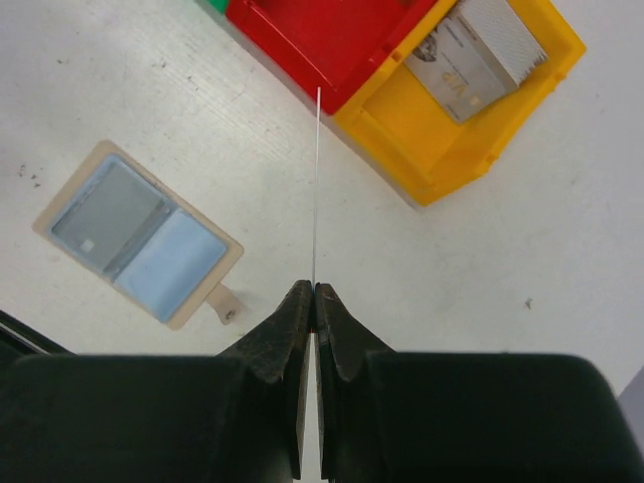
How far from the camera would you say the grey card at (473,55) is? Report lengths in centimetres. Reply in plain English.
The distance from the camera to the grey card at (473,55) is 35 cm.
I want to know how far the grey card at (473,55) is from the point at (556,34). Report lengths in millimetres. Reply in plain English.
distance from the grey card at (473,55) to the point at (556,34) is roughly 65 mm
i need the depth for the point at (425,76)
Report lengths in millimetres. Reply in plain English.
Seen from the camera, the point at (425,76) lies at a depth of 372 mm.
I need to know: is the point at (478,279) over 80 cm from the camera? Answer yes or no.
No.
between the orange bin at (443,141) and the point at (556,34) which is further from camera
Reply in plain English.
Between the orange bin at (443,141) and the point at (556,34), the object deeper in the scene is the orange bin at (443,141).
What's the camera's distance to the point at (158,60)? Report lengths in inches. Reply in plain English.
Measured from the camera, the point at (158,60) is 14 in away.
